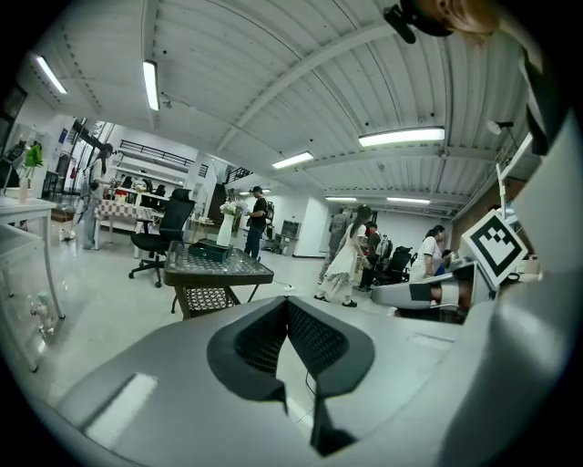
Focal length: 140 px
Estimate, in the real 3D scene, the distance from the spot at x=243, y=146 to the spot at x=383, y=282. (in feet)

Somewhere around 15.5 feet.

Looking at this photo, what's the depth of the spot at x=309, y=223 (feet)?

Approximately 16.4 feet.

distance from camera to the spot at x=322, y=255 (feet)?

The spot at x=322, y=255 sits about 18.6 feet away.

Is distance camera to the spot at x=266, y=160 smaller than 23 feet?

Yes

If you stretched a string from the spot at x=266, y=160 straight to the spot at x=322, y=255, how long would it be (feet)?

My estimate is 13.8 feet.

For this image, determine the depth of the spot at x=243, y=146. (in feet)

10.7 feet, roughly.

